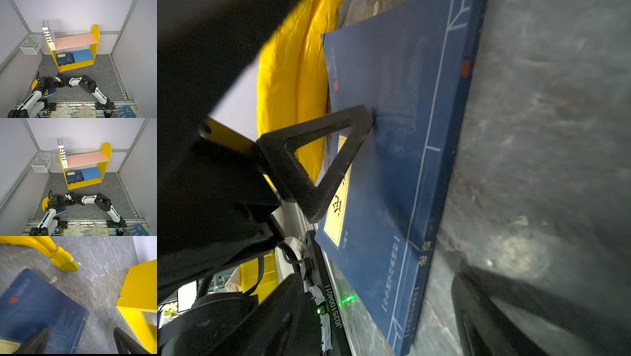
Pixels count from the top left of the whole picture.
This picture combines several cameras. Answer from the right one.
[INFO] pre-approach TCP alignment for the navy book @ [396, 183]: 14 mm to the right; 26 mm up
[INFO] gripper approach distance the navy book @ [396, 183]: 43 mm
